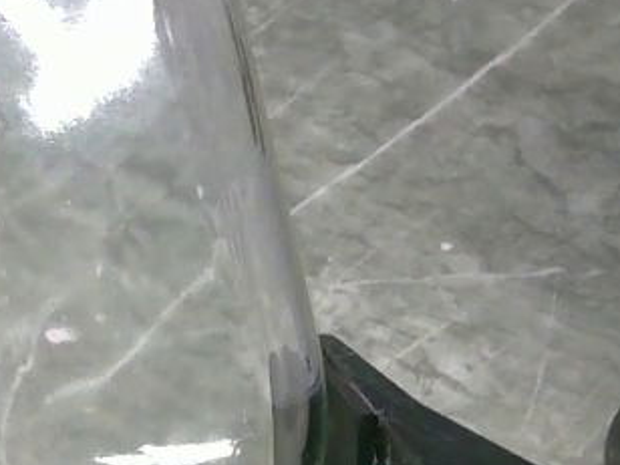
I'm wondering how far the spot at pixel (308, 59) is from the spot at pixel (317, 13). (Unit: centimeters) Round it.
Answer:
Around 2 cm.
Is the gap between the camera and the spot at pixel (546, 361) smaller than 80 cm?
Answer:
Yes.
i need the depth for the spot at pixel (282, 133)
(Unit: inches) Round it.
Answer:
Around 15 in.
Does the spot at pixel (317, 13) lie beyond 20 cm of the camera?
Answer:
Yes.
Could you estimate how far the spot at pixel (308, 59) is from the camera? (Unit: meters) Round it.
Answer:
Around 0.39 m.
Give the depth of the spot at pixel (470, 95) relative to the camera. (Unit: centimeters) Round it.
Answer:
Around 39 cm.
